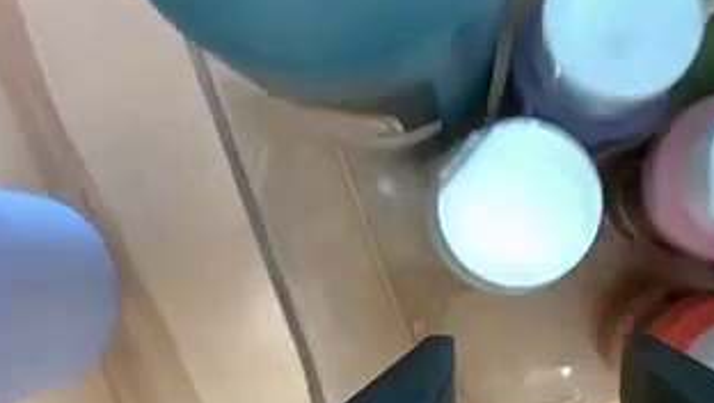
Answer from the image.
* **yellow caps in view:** No.
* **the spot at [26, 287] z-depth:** 0.190 meters.
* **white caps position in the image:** [516, 202]
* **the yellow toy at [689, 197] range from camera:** Can't see any yellow toy.
